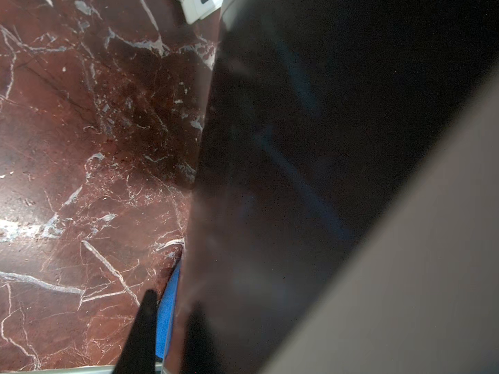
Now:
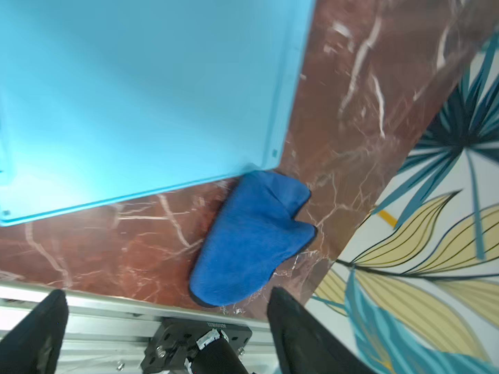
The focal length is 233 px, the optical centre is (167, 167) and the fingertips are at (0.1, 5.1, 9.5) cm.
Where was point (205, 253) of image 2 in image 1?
[160, 316]
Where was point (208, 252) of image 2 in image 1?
[162, 314]
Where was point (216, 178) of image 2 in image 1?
[164, 251]
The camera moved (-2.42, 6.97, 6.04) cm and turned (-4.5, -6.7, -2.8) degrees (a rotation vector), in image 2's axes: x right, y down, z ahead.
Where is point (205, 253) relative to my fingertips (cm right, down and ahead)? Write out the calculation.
In image 1: (160, 316)
Lens distortion: small, but non-square pixels can throw off triangulation
Estimated depth ≈ 26.6 cm
Right of the camera ≈ 4.4 cm
Down from the camera ≈ 9.2 cm
Offset = (right, down, depth) − fingertips = (4.4, 9.2, 26.6) − (0.1, 5.1, 9.5) = (4.3, 4.1, 17.1) cm
Would the fingertips close on that exact spot? no
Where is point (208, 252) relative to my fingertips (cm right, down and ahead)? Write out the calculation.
In image 1: (162, 314)
Lens distortion: small, but non-square pixels can throw off triangulation
Estimated depth ≈ 26.5 cm
Right of the camera ≈ 4.7 cm
Down from the camera ≈ 9.1 cm
Offset = (right, down, depth) − fingertips = (4.7, 9.1, 26.5) − (0.1, 5.1, 9.5) = (4.6, 4.0, 17.0) cm
Would the fingertips close on that exact spot? no
